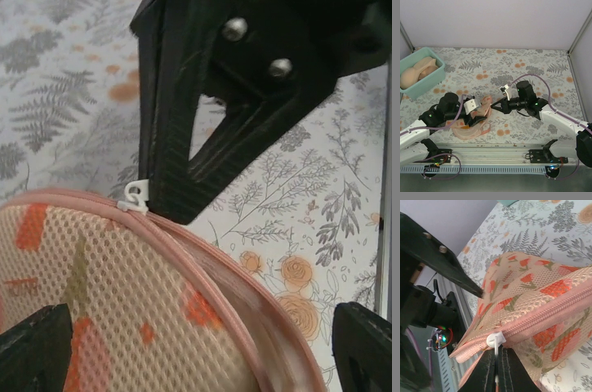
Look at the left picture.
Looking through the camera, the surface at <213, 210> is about 33.9 centimeters away.
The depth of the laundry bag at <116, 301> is 11.1 centimeters.
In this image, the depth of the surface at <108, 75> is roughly 47.0 centimeters.
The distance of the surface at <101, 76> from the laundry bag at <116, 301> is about 41.8 centimeters.
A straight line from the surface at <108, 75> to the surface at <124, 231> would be 40.7 centimeters long.
